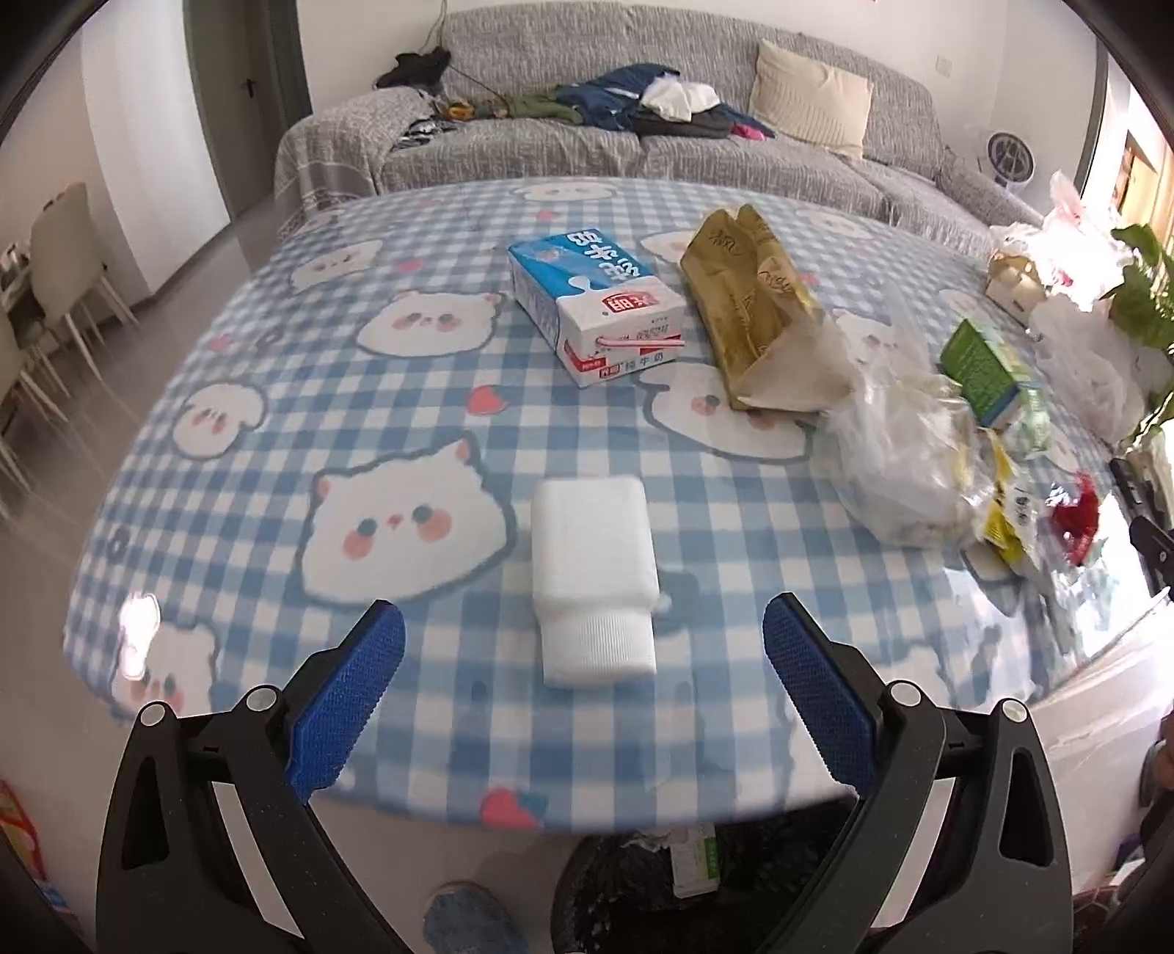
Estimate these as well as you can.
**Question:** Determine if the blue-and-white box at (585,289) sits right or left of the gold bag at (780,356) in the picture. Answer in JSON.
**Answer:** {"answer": "left"}

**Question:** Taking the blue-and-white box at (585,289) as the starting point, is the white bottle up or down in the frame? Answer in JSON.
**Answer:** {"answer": "down"}

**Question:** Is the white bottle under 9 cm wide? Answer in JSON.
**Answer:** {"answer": true}

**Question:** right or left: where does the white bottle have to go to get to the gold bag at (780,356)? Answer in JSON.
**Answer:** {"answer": "right"}

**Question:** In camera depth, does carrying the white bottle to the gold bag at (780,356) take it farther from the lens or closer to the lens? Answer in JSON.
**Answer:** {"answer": "farther"}

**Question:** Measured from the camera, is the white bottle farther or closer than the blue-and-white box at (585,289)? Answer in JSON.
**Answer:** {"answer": "closer"}

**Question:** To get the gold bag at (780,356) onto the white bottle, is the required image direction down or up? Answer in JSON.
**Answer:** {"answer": "down"}

